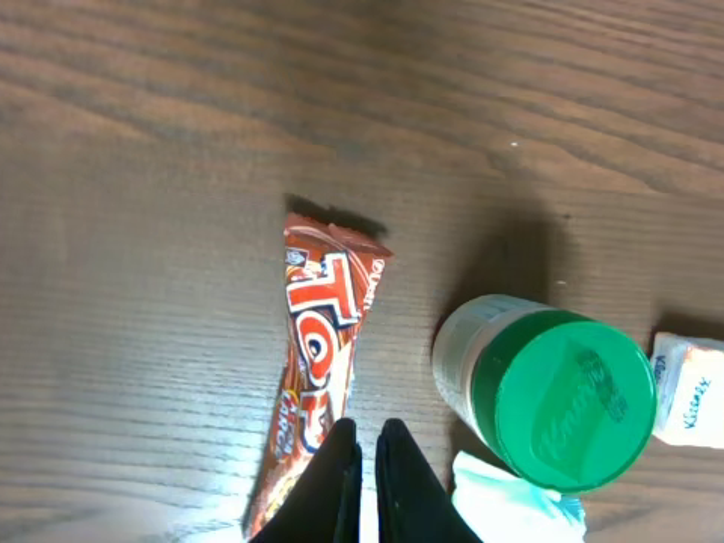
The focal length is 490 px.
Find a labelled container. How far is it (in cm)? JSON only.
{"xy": [543, 376], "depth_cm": 17.6}
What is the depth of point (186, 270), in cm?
23.5
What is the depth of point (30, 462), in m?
0.230
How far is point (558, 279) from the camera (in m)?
0.264
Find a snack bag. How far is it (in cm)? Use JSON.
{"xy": [338, 258], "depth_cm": 21.6}
